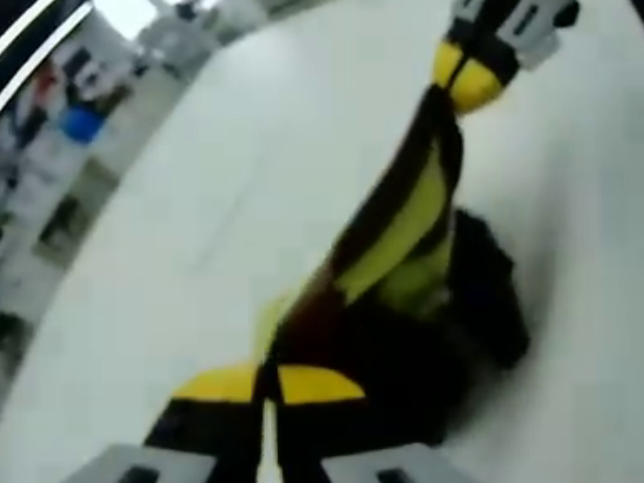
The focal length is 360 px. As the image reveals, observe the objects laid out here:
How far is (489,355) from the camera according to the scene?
234 millimetres

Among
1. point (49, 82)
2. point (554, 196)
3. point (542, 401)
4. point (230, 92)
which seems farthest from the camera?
point (49, 82)

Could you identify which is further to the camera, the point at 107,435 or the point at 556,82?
the point at 107,435

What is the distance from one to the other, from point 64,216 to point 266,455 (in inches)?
194.87

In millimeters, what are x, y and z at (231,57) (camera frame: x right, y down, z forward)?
(-260, -558, 954)

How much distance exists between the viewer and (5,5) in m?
2.303

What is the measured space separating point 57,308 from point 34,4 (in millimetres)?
5022

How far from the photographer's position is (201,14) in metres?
2.208

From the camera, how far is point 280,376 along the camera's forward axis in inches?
4.09

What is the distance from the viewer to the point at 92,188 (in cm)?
391.0

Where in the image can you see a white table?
(219,191)

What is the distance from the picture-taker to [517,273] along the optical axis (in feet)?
0.827

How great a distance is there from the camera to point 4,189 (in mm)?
4237

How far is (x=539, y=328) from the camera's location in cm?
22.3

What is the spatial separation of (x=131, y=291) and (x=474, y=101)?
23.17 inches

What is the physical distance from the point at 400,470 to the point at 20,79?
6.601 metres

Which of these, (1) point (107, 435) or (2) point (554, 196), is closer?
(2) point (554, 196)

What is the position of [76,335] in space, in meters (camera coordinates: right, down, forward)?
(-0.505, 0.212, 0.603)
